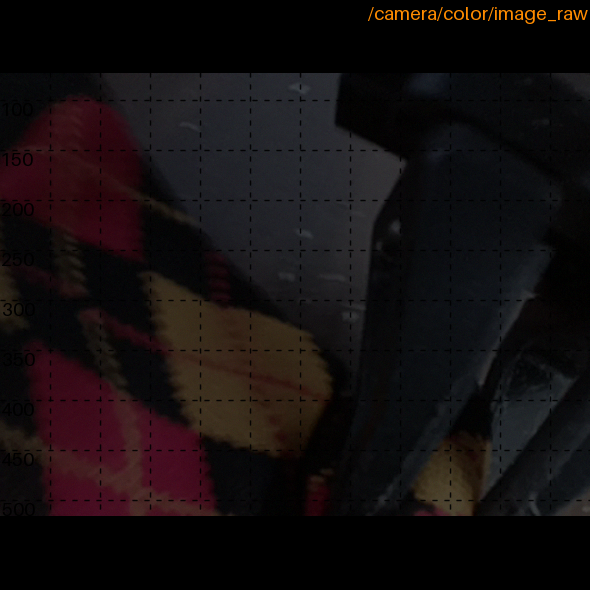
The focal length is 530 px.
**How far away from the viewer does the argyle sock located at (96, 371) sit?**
10.6 cm

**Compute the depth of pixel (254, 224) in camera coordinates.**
16.0 cm

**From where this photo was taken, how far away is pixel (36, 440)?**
9.3 cm

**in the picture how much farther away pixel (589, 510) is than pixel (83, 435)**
7.0 cm

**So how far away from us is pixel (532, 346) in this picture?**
11.1 cm

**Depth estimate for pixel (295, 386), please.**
12.8 cm

